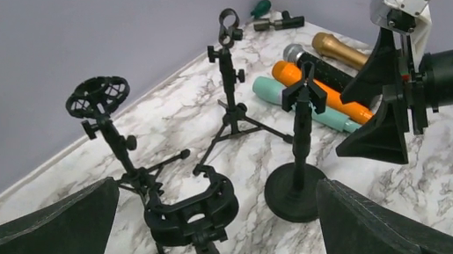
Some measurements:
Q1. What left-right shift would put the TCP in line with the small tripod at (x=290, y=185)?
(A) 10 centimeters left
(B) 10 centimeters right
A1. (B) 10 centimeters right

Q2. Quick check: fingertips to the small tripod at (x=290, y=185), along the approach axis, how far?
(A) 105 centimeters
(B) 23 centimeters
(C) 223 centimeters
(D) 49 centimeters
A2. (B) 23 centimeters

